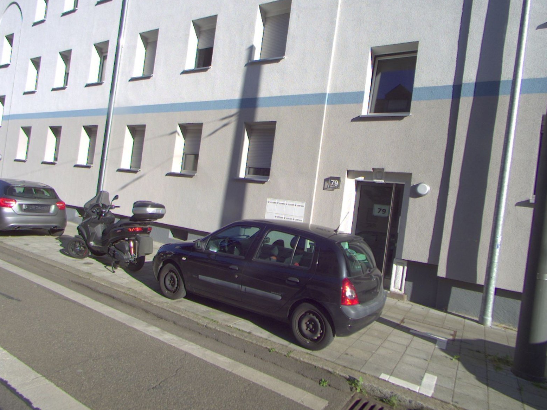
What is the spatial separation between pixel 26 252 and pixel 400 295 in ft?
26.3

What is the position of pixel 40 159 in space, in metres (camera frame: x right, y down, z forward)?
(-9.93, -1.86, 14.78)

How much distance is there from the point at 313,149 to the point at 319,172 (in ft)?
1.80

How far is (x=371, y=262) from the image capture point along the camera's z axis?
4752mm

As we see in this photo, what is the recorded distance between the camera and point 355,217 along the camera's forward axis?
805 cm

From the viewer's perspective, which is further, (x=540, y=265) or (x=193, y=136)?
(x=193, y=136)

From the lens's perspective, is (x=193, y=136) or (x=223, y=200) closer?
(x=223, y=200)

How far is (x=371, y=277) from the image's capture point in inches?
177

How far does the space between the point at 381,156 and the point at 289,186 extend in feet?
7.36

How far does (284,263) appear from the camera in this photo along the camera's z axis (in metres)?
4.94

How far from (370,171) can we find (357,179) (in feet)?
1.31

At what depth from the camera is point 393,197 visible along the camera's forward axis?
29.7ft

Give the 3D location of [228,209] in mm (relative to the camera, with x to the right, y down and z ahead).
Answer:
(-1222, 133, 9401)

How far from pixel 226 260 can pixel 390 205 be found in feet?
18.6

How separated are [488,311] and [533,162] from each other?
8.58 feet

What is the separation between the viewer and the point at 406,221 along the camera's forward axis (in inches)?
287

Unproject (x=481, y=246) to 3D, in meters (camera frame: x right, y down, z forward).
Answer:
(3.82, 0.73, 6.37)

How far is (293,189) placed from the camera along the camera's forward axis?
334 inches

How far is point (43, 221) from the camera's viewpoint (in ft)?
29.5

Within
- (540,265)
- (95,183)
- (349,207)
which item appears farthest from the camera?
(95,183)

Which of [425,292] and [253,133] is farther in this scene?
[253,133]

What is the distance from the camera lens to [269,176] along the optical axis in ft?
31.4

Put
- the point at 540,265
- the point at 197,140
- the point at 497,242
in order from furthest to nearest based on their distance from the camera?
the point at 197,140 → the point at 497,242 → the point at 540,265
